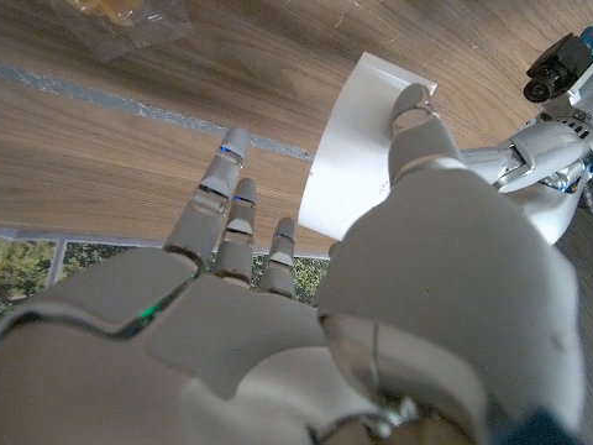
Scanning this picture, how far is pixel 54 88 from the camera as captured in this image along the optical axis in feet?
0.98

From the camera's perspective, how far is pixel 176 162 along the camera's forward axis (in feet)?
1.32

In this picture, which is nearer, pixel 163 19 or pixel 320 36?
pixel 163 19

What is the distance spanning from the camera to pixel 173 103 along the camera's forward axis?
0.34 metres

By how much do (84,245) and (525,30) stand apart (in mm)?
715

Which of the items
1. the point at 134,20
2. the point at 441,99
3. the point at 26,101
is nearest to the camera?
the point at 134,20

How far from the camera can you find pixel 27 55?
0.895 ft

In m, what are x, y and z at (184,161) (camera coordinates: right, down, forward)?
(-0.159, -0.080, 0.404)

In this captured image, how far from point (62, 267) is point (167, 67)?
0.34m

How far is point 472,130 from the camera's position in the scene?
49.1cm

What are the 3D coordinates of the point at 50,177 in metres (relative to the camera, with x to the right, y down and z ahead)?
(-0.322, -0.054, 0.374)

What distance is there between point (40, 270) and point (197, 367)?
20.26 inches

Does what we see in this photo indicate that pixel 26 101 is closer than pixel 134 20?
No

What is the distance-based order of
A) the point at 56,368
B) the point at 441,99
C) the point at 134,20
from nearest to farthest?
the point at 56,368
the point at 134,20
the point at 441,99

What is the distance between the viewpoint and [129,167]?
0.39m

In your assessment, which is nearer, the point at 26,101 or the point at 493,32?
the point at 26,101

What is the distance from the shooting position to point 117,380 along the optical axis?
2.01 inches

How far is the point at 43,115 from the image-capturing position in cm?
31.6

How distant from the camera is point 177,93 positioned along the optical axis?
1.080 ft

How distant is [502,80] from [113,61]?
523 millimetres

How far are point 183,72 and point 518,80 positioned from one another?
490 mm

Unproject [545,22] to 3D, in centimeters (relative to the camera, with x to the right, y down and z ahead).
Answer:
(33.1, -24.4, 36.5)

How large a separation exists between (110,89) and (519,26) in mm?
507
